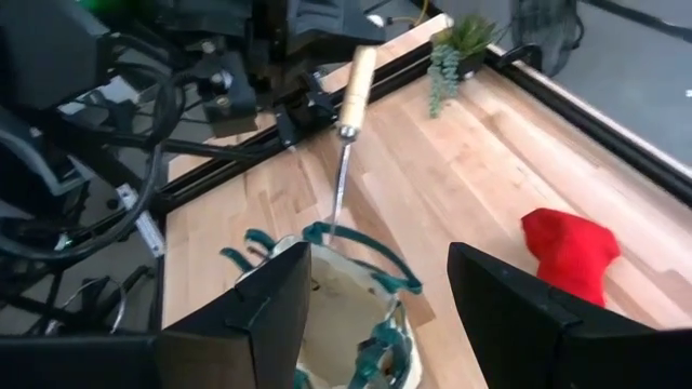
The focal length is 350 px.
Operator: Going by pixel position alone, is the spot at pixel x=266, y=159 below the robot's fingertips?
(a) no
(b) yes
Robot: a
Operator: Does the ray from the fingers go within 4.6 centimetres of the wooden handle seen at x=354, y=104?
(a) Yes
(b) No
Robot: a
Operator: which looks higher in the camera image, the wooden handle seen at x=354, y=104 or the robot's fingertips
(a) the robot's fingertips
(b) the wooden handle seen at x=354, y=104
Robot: b
